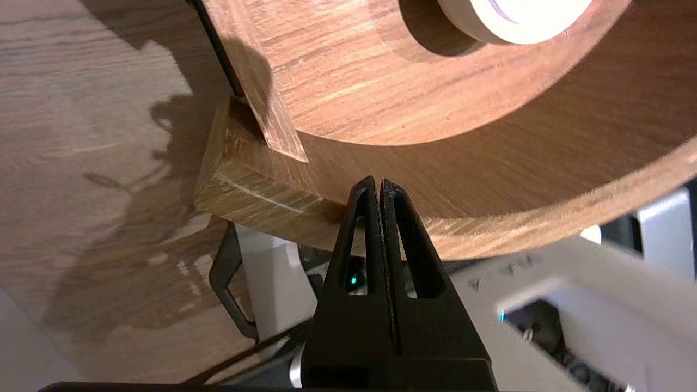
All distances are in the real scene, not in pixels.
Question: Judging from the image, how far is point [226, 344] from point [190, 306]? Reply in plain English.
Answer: In the real scene, point [226, 344] and point [190, 306] are separated by 6.0 inches, point to point.

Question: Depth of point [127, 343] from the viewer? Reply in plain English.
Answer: Point [127, 343] has a depth from the camera of 33.0 inches.

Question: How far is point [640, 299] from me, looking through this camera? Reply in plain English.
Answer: The scene depth at point [640, 299] is 8.3 inches.

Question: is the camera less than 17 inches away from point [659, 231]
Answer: yes

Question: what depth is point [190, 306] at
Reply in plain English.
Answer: Seen from the camera, point [190, 306] lies at a depth of 32.9 inches.

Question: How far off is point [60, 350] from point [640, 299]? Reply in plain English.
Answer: The direct distance between point [640, 299] and point [60, 350] works out to 41.4 inches.

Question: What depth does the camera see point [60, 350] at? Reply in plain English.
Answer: Looking through the camera, point [60, 350] is about 31.6 inches away.

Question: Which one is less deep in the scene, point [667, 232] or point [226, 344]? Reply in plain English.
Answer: In the comparison between point [667, 232] and point [226, 344], the closer to the camera is point [667, 232].

